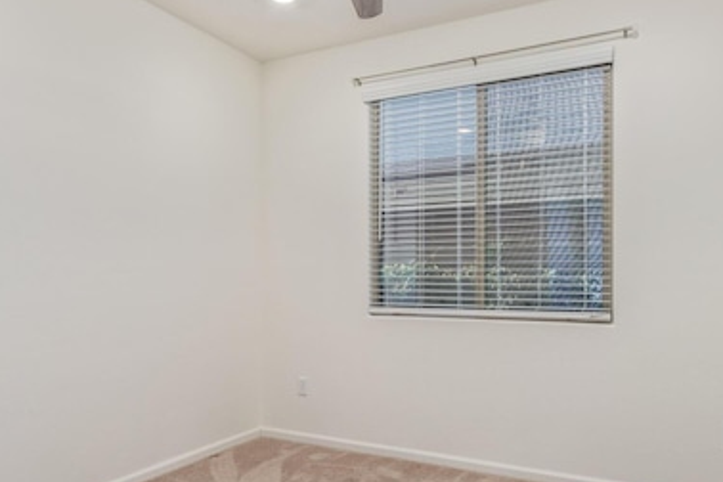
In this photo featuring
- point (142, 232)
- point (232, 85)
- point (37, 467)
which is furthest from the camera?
point (232, 85)

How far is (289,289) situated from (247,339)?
0.44 meters

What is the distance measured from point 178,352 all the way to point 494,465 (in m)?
1.92

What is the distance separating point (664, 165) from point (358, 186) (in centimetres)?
174

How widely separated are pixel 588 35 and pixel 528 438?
218cm

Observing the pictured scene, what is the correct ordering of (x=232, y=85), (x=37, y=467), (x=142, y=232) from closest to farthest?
(x=37, y=467)
(x=142, y=232)
(x=232, y=85)

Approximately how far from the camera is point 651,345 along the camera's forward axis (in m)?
2.84

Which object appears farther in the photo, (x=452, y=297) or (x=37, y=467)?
(x=452, y=297)

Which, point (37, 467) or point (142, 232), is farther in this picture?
point (142, 232)

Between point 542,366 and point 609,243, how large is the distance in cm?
74

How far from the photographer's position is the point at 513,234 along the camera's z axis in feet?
10.6

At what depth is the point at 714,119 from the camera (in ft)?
9.05

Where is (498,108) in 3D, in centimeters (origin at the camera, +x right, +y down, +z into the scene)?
(79, -76, 334)

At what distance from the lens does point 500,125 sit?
10.9 ft

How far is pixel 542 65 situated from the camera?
3166 mm

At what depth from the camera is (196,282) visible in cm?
347

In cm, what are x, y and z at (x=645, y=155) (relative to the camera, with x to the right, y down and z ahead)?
(143, -42, 290)

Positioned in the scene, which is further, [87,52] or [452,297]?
[452,297]

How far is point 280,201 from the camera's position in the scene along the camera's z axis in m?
3.97

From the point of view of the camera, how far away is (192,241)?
3.45 metres

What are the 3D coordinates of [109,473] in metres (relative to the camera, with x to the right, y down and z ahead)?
(-1.29, 1.20, 2.88)

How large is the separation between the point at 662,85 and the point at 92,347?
312 cm

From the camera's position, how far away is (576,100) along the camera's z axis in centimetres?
311
